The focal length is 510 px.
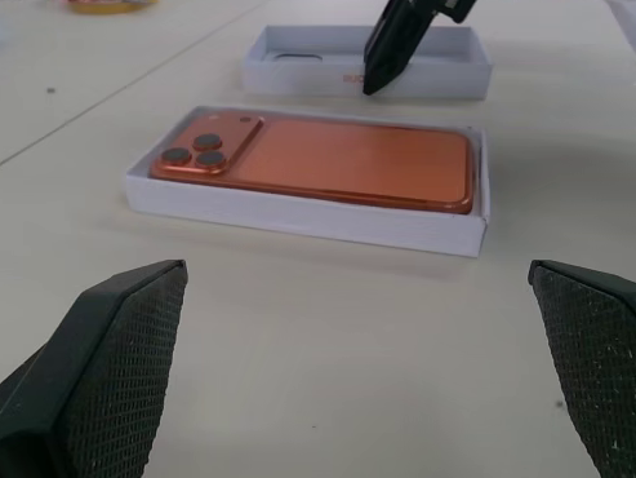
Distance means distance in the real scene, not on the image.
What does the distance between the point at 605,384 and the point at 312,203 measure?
15.9cm

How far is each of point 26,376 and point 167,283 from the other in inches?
1.29

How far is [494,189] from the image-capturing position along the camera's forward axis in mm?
267

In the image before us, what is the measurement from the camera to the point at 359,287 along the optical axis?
0.683ft

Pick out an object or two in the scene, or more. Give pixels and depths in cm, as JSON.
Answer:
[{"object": "shallow white box", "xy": [288, 212], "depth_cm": 23.2}]

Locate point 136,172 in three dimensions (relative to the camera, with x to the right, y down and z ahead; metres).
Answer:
(-0.090, -0.033, 0.252)

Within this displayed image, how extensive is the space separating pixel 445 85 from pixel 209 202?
0.208 meters

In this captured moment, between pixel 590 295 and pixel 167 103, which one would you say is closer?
pixel 590 295

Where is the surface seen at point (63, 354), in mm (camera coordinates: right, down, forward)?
(-32, 15, 64)

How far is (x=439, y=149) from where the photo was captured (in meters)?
0.260

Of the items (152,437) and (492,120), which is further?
(492,120)

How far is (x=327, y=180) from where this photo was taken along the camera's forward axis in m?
0.237

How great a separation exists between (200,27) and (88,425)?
0.530 m

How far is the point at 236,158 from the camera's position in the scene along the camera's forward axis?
0.254 metres

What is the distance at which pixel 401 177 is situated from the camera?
0.779 feet

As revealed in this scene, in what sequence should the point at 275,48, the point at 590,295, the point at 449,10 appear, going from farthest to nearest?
1. the point at 275,48
2. the point at 449,10
3. the point at 590,295

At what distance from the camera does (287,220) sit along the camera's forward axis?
0.235m

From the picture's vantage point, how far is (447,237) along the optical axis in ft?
0.722
